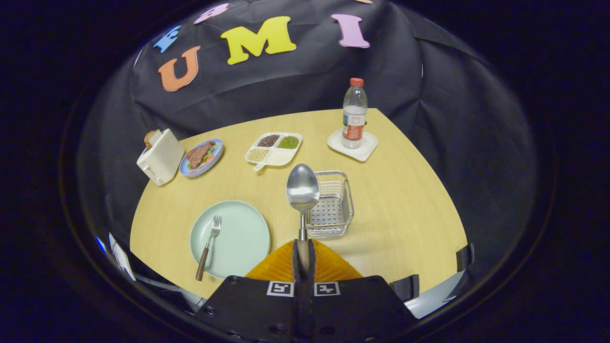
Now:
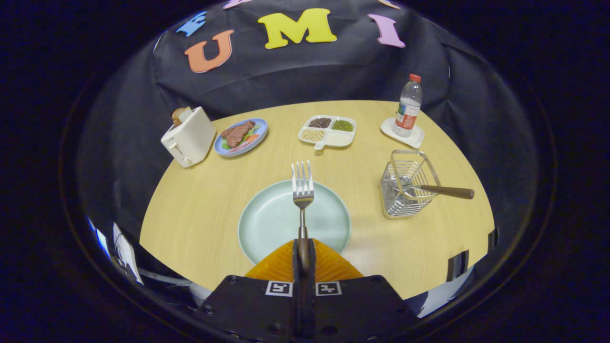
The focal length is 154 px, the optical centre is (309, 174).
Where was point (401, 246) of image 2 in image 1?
hidden
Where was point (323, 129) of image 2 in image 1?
[268, 148]
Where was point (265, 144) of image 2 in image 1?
[220, 164]
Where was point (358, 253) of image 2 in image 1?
hidden
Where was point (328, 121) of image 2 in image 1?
[276, 138]
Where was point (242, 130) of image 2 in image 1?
[202, 151]
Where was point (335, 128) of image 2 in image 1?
[280, 146]
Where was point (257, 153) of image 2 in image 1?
[212, 173]
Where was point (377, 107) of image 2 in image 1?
[334, 117]
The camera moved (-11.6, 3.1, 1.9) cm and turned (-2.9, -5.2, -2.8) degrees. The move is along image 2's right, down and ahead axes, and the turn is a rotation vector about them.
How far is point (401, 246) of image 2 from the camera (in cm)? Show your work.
In image 1: hidden, so can't triangulate
Depth by eye: about 19.6 cm
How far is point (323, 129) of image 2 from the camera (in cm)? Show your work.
In image 1: (268, 148)
Lens distortion: too large to triangulate
Depth by eye: about 42.0 cm
